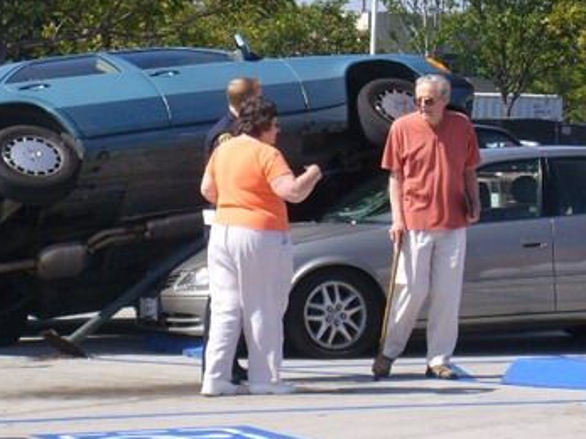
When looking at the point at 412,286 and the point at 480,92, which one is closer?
the point at 412,286

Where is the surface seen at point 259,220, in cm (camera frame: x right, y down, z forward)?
(-19, 0, 1076)

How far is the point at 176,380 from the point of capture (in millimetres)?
11924

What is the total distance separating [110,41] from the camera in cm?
3456

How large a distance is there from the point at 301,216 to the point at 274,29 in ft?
159

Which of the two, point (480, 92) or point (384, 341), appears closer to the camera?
point (384, 341)

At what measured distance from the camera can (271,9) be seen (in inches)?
1384

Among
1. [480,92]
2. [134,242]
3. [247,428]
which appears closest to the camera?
[247,428]

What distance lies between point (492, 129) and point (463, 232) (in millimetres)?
8146

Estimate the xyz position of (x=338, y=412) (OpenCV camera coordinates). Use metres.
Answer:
(0.24, 1.01, 10.23)

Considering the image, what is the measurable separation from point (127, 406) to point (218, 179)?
1355 mm

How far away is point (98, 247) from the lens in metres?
13.6

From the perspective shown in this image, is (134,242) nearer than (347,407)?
No

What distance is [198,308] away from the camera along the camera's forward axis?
42.6 ft

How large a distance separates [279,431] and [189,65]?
5.47 metres

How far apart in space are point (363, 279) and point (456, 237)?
1.41 meters

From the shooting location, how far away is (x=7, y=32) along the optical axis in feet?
112

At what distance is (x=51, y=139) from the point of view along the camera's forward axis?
13238 millimetres

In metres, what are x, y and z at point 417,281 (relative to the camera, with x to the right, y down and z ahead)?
(0.74, 0.37, 11.68)

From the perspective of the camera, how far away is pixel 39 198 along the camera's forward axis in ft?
42.7

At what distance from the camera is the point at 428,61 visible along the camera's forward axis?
14.7 meters

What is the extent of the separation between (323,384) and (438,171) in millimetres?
1437

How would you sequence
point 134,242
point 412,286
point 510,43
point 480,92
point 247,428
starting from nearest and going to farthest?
point 247,428, point 412,286, point 134,242, point 510,43, point 480,92
